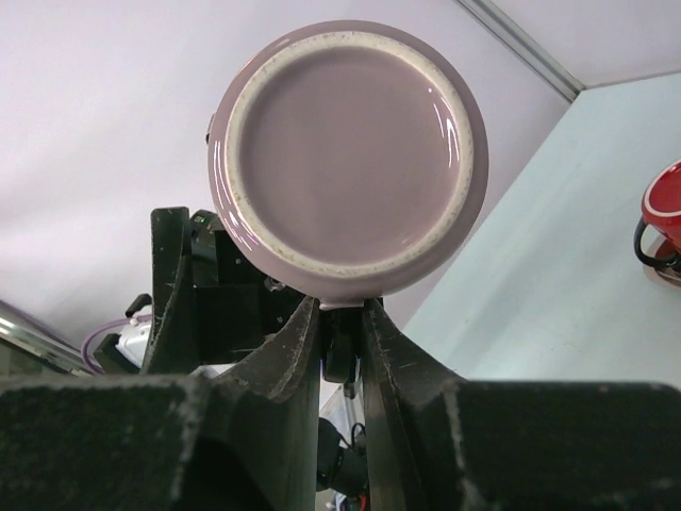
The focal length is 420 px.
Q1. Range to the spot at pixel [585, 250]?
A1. 21.2 inches

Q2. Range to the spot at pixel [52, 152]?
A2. 30.2 inches

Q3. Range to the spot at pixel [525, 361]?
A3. 20.6 inches

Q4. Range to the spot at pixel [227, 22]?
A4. 28.8 inches

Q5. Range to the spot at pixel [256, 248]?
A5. 4.6 inches

